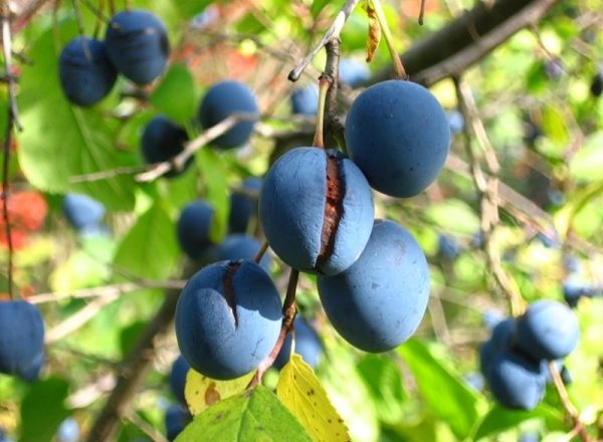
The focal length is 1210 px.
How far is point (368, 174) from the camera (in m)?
0.27
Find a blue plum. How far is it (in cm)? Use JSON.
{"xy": [379, 290], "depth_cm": 27.3}
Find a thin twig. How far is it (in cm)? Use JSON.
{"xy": [486, 194], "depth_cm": 42.4}
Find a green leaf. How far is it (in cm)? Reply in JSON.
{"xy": [66, 135], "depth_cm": 47.2}
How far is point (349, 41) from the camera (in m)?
0.57
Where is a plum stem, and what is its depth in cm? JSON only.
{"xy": [283, 328], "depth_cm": 28.4}
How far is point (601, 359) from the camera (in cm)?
47.6
